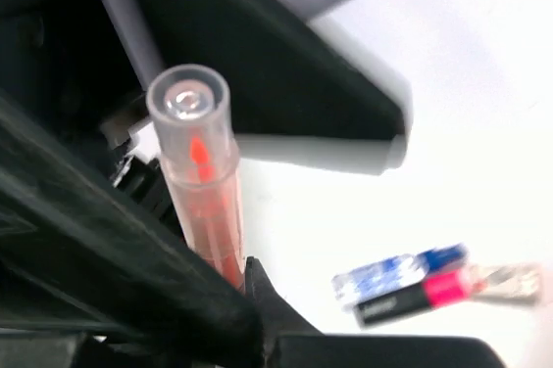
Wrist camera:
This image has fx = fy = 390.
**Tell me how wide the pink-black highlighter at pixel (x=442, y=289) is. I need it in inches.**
1.0 in

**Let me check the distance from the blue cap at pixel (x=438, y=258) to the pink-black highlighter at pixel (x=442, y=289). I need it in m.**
0.029 m

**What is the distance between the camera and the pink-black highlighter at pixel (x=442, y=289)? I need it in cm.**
36.5 cm

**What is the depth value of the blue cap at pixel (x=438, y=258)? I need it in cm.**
37.0 cm

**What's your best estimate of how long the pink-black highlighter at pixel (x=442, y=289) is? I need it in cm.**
11.3 cm

